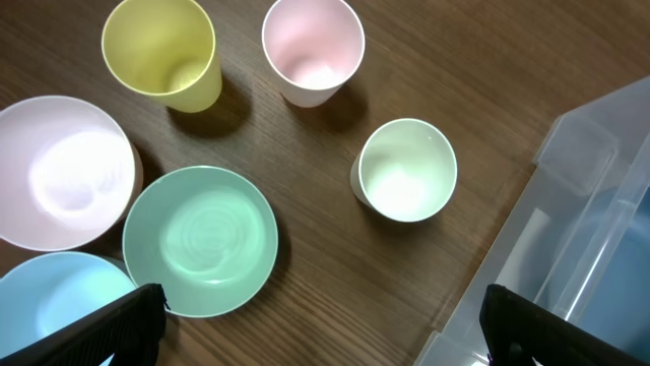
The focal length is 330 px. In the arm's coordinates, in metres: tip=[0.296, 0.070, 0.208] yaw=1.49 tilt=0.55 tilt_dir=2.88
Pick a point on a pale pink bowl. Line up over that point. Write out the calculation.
Pale pink bowl: at (71, 166)
Spot straight below the gripper: (297, 238)
Error right in the image ≈ -0.205 m
Error up in the image ≈ 0.063 m
Image right, in the arm's axes = (cos(yaw), sin(yaw)) = (cos(1.49), sin(1.49)) = (0.081, 0.997)
Image up, in the arm's axes = (-sin(yaw), cos(yaw)) = (-0.997, 0.081)
Move = error right * image right + error up * image up = -0.205 * (0.081, 0.997) + 0.063 * (-0.997, 0.081) = (-0.079, -0.199) m
New position = tip + move = (0.296, 0.070) + (-0.079, -0.199) = (0.217, -0.129) m
Length of the move = sqrt((-0.079)^2 + (-0.199)^2) = 0.214 m
Lined up before moving (within 0.02 m)? 0.214 >= 0.02, so no
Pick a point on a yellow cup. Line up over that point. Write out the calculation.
Yellow cup: at (158, 41)
Spot straight below the gripper: (297, 238)
Error right in the image ≈ -0.120 m
Error up in the image ≈ 0.165 m
Image right, in the arm's axes = (cos(yaw), sin(yaw)) = (cos(1.49), sin(1.49)) = (0.081, 0.997)
Image up, in the arm's axes = (-sin(yaw), cos(yaw)) = (-0.997, 0.081)
Move = error right * image right + error up * image up = -0.120 * (0.081, 0.997) + 0.165 * (-0.997, 0.081) = (-0.174, -0.106) m
New position = tip + move = (0.296, 0.070) + (-0.174, -0.106) = (0.122, -0.036) m
Length of the move = sqrt((-0.174)^2 + (-0.106)^2) = 0.204 m
Lined up before moving (within 0.02 m)? 0.204 >= 0.02, so no
